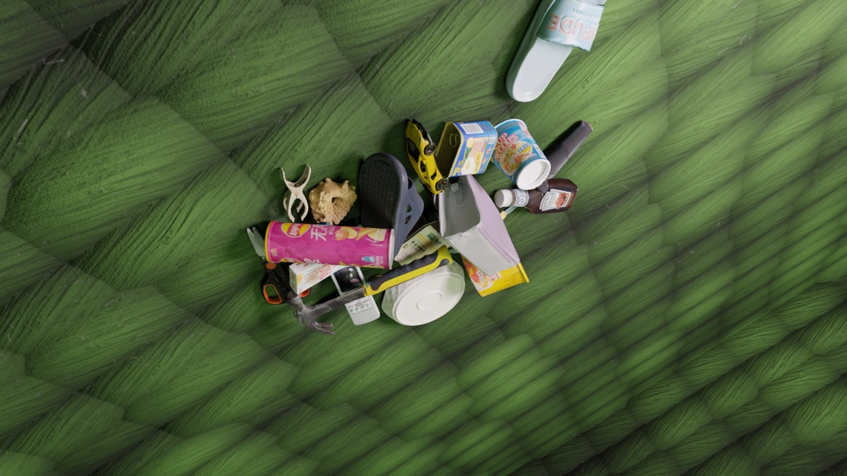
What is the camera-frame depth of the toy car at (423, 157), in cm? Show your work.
Opposite edges: (406, 121), (441, 191)
True span across the line of sight ≈ 13.6 cm
Span in pixels = √((441 − 406)² + (191 − 121)²) = 78 px
Focal length ≈ 610 px
Depth = focal length × true span ÷ span in pixels = 610 × 13.6 ÷ 78 = 106.4 cm
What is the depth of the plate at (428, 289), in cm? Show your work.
Opposite edges: (384, 312), (465, 278)
True span across the line of sight ≈ 20.1 cm
Span in pixels = √((465 − 384)² + (312 − 278)²) = 88 px
Depth = focal length × true span ÷ span in pixels = 610 × 20.1 ÷ 88 = 139.3 cm
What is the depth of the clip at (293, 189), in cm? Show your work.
Opposite edges: (283, 169), (288, 219)
True span across the line of sight ≈ 8.3 cm
Span in pixels = √((288 − 283)² + (219 − 169)²) = 50 px
Depth = focal length × true span ÷ span in pixels = 610 × 8.3 ÷ 50 = 101.3 cm
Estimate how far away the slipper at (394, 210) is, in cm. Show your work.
Opposite edges: (393, 155), (394, 256)
True span across the line of sight ≈ 17.9 cm
Span in pixels = √((394 − 393)² + (256 − 155)²) = 101 px
Depth = focal length × true span ÷ span in pixels = 610 × 17.9 ÷ 101 = 108.1 cm
